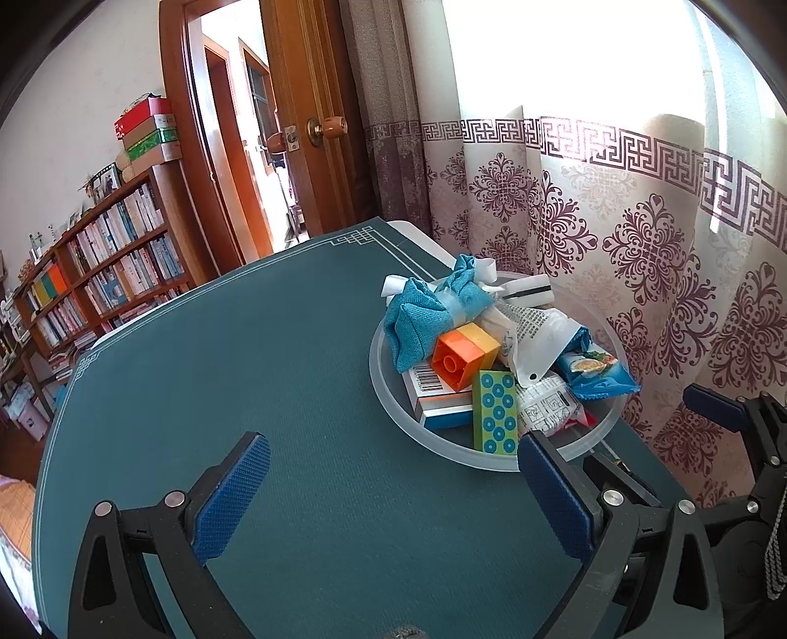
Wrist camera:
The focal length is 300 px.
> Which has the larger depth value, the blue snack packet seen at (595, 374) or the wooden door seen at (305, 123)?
The wooden door.
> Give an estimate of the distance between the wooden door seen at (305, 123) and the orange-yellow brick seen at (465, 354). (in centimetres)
59.6 cm.
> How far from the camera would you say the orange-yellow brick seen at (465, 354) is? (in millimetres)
205 mm.
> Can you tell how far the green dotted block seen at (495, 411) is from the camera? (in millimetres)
195 mm.
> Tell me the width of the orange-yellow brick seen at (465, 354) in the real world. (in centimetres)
4.9 cm.
